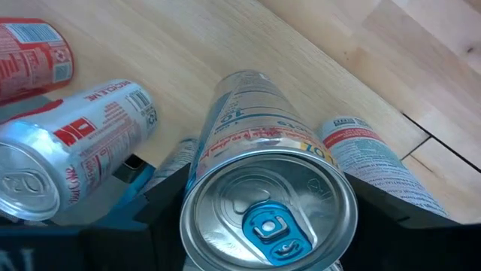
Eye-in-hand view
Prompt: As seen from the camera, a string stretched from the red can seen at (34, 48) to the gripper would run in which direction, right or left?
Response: right

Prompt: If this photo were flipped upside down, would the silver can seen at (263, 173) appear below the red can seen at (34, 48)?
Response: no

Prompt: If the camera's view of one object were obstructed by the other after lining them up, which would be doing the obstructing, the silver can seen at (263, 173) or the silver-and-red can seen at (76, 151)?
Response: the silver can

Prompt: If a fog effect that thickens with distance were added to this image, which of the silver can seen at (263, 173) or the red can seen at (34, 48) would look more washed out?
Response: the red can

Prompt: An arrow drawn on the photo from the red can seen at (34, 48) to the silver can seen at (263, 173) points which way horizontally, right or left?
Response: right

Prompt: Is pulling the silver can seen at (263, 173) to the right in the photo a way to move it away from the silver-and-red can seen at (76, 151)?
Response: yes

